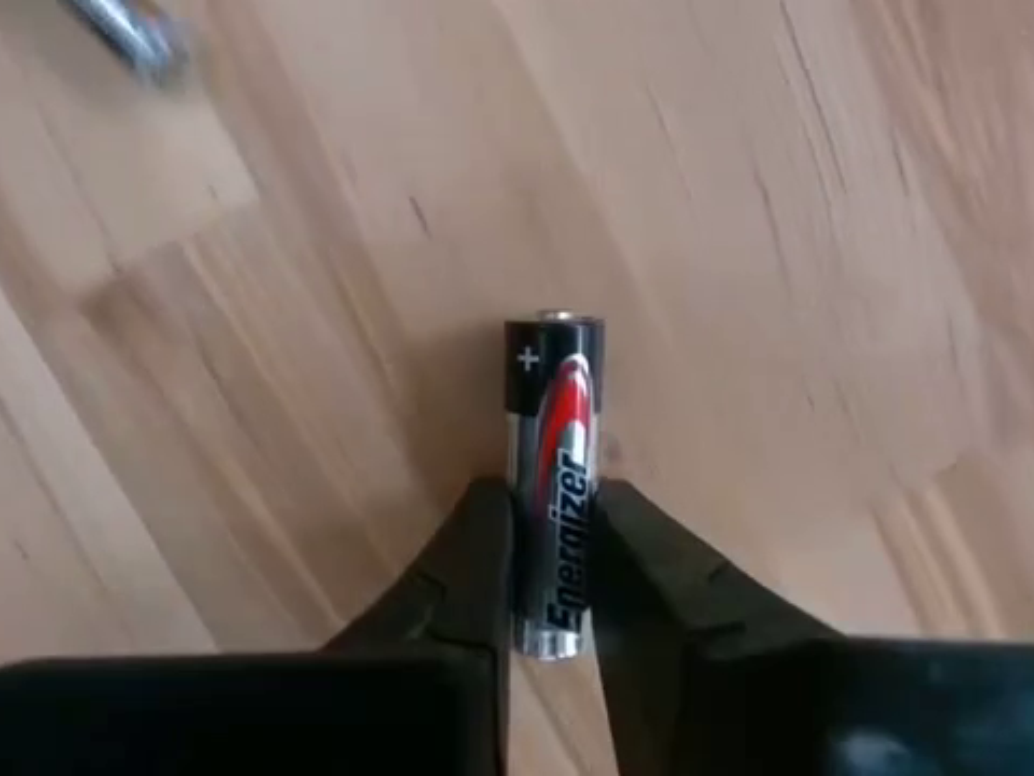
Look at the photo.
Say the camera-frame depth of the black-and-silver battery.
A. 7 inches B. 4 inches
B. 4 inches
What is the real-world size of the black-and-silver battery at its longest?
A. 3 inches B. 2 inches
B. 2 inches
